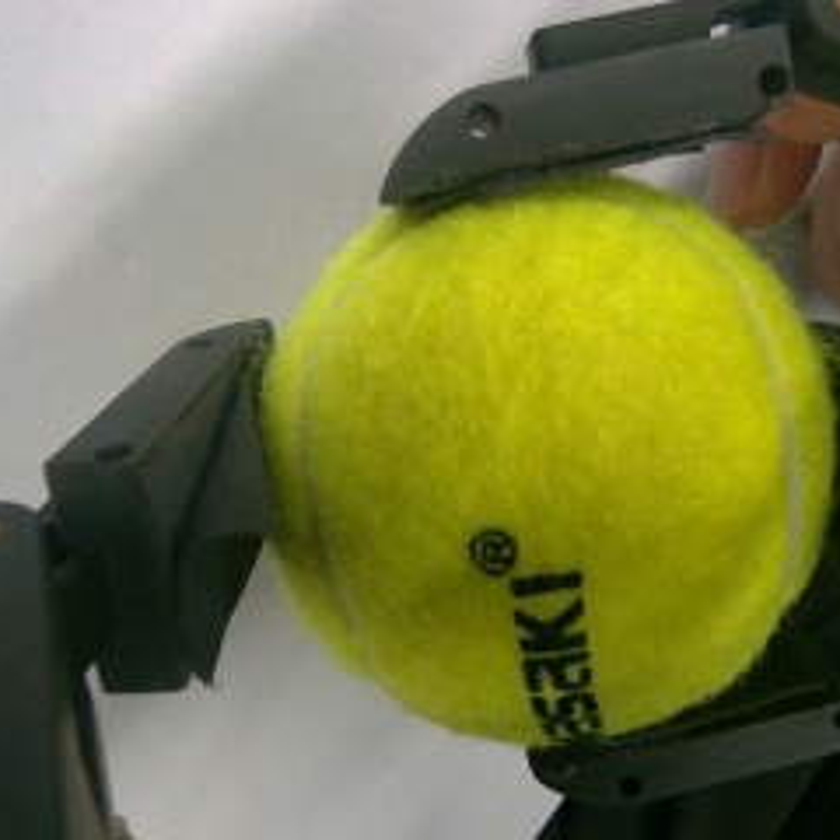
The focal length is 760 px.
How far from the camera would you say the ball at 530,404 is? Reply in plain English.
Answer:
The range from the camera to the ball at 530,404 is 6.1 centimeters.
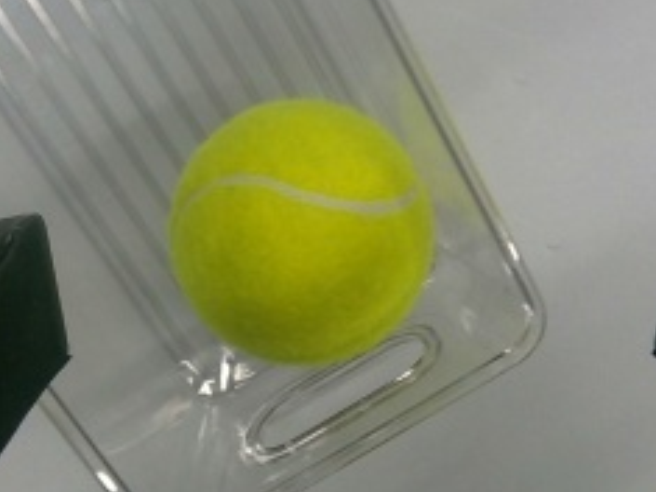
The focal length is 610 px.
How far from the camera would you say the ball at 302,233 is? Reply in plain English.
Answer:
The range from the camera to the ball at 302,233 is 12.7 centimeters.
